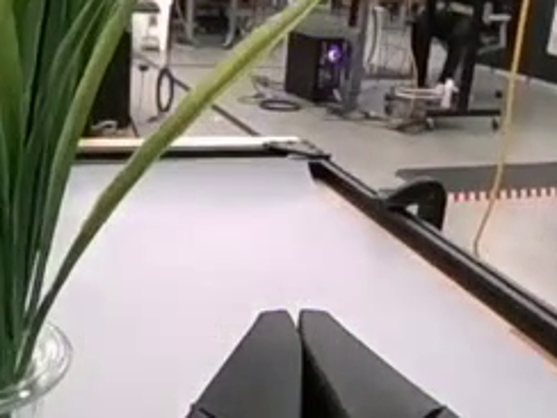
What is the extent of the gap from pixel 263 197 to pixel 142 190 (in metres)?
0.121

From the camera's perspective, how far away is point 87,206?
66.5 cm

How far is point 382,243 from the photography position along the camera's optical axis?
66.3cm

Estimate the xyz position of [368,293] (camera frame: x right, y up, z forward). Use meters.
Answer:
(0.067, -0.064, 0.564)

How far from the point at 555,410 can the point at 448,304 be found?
0.130 m

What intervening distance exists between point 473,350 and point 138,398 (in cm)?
22.7

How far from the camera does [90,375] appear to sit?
418 millimetres

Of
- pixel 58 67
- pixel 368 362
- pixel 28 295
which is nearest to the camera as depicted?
pixel 368 362

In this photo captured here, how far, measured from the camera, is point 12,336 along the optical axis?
177 mm

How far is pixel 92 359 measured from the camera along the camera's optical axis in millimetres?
434

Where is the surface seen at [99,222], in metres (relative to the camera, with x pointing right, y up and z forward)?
(-0.045, -0.003, 0.183)

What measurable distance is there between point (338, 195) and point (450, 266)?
18.3 cm

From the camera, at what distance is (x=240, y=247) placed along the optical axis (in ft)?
2.031

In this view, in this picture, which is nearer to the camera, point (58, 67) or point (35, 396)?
point (58, 67)

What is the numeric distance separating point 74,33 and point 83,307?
368mm

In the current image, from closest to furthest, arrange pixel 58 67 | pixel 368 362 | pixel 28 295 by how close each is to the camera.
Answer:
pixel 368 362
pixel 58 67
pixel 28 295

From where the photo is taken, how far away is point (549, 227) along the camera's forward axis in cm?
352.1

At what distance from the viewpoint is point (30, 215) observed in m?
0.164

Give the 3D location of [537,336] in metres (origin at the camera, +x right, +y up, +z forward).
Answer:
(0.177, -0.088, 0.519)

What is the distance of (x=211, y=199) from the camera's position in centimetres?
72.2

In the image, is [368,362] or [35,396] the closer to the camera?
[368,362]

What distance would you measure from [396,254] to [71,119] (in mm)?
500
